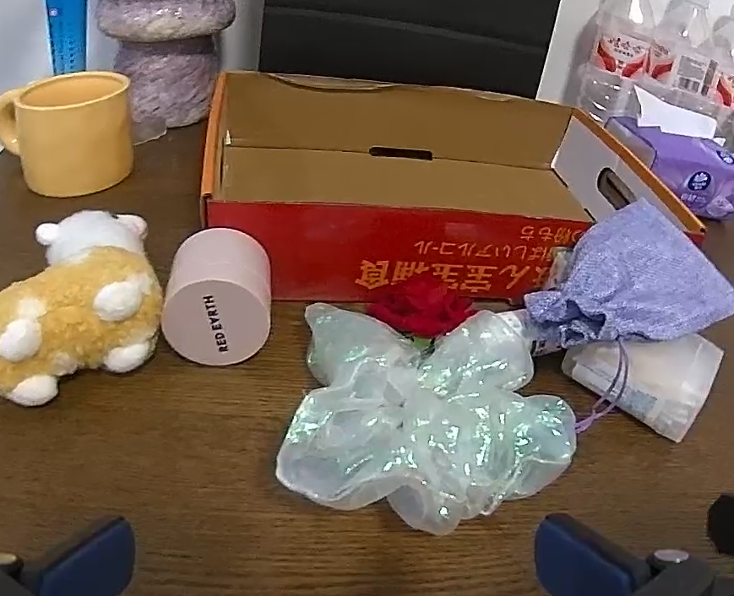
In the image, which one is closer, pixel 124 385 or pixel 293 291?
pixel 124 385

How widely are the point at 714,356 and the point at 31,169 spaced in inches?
19.32

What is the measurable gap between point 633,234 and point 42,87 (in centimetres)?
45.5

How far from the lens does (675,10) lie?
58.9 centimetres

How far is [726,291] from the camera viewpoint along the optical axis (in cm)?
34.0

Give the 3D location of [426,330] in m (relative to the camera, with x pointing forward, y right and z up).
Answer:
(0.327, 0.031, -0.017)

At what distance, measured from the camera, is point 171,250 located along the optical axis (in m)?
0.405

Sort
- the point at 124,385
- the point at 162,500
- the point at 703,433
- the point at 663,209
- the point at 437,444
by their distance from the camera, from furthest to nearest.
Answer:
1. the point at 663,209
2. the point at 703,433
3. the point at 124,385
4. the point at 162,500
5. the point at 437,444

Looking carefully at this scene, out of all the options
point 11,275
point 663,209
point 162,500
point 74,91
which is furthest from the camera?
point 74,91

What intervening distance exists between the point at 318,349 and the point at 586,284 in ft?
0.483

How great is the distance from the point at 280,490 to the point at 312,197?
0.265 m

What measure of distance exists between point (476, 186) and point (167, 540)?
40.1cm

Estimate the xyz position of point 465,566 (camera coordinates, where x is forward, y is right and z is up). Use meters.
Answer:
(0.245, 0.042, -0.112)

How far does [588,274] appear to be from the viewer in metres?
0.328

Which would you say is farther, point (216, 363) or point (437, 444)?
point (216, 363)

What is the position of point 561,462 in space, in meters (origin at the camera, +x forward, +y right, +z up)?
(0.262, 0.086, -0.071)

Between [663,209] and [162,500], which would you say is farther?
[663,209]

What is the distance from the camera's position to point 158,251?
0.400m

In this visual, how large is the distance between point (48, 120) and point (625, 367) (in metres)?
0.415

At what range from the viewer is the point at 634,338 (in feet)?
1.018

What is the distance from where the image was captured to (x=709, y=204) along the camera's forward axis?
574 mm

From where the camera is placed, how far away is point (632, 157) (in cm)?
47.5

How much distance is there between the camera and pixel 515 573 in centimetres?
24.5
